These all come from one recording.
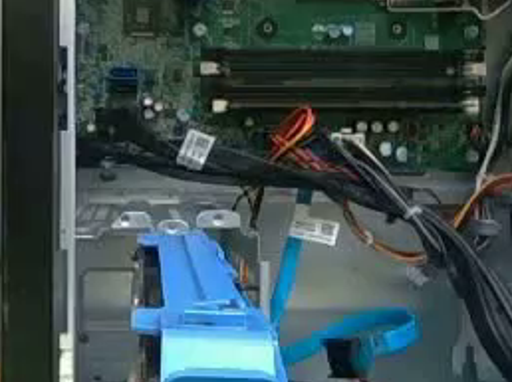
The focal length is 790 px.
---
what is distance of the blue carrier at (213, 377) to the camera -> 4 inches or so.
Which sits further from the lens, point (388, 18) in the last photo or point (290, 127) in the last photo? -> Looks like point (388, 18) in the last photo.
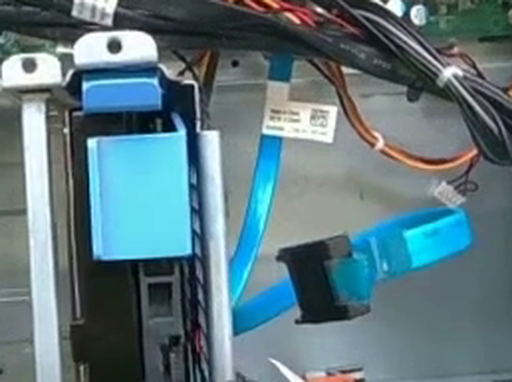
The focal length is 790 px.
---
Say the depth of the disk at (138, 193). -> 6 inches or so.
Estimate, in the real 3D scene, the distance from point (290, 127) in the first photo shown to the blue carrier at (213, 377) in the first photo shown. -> Around 11 inches, point to point.
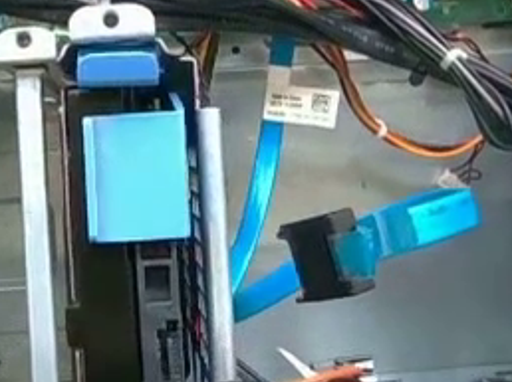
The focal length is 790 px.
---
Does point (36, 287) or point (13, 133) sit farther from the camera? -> Point (13, 133) is the more distant one.
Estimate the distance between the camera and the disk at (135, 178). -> The disk at (135, 178) sits about 6 inches away.
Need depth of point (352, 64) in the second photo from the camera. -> 10 inches or so.
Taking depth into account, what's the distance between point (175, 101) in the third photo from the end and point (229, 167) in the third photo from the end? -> Around 3 inches, point to point.
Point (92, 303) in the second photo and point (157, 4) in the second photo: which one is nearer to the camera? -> Point (92, 303) in the second photo is the nearer one.
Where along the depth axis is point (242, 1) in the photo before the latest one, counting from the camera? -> 10 inches from the camera.
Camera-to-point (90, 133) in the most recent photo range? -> It's roughly 6 inches from the lens.
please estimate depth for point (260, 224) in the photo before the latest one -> It's 10 inches away.
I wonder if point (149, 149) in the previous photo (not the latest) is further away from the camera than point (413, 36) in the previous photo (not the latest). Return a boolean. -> false
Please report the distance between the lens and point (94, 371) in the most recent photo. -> Roughly 7 inches from the viewpoint.
